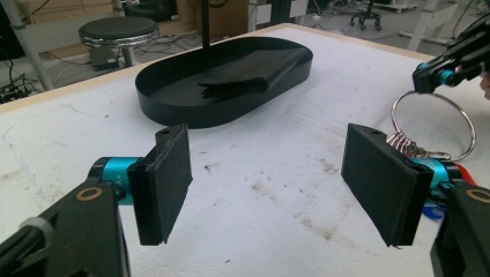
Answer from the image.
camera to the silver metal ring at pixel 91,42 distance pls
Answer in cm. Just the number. 96.1
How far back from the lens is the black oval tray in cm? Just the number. 35.3
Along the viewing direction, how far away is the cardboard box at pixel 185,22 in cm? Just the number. 265.5
